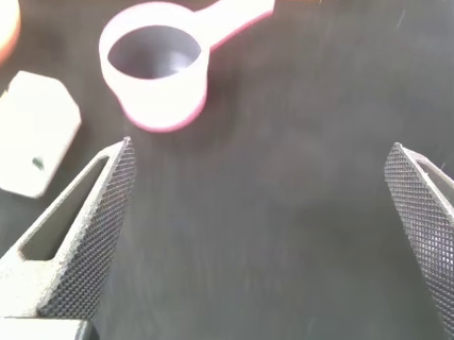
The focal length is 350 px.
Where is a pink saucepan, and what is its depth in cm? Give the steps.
Location: (160, 37)
Endpoints: (185, 8), (197, 114)
Span in pixels = sqrt((197 - 185)**2 + (114 - 8)**2) = 107 px
Real span ~ 9.1 cm
Depth = focal length * real span / span in pixels = 350 * 9.1 / 107 = 29.8 cm
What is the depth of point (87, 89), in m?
0.34
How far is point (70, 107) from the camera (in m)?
0.30
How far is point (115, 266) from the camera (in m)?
0.27
